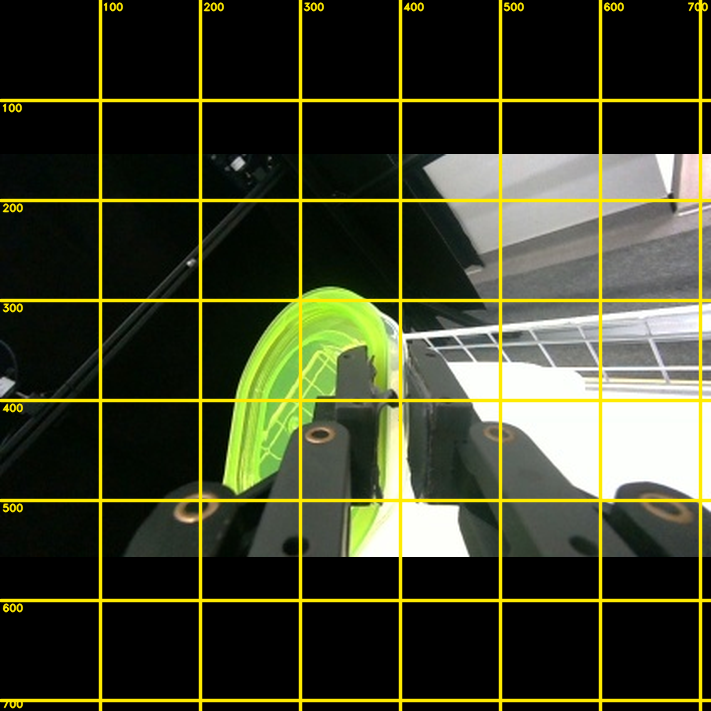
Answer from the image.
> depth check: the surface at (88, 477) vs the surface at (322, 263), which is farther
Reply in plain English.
The surface at (322, 263).
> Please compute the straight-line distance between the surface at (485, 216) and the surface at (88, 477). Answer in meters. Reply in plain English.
Looks like 1.80 meters.
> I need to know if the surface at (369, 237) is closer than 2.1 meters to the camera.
Yes
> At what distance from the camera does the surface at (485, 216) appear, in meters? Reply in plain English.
Close to 1.71 meters.
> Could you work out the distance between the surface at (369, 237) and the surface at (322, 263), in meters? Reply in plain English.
0.23 meters or so.
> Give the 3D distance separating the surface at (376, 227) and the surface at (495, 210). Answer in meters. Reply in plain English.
0.65 meters
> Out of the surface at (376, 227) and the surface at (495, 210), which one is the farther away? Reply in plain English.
Probably the surface at (495, 210).
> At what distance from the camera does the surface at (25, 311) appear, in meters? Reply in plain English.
The surface at (25, 311) sits about 0.86 meters away.
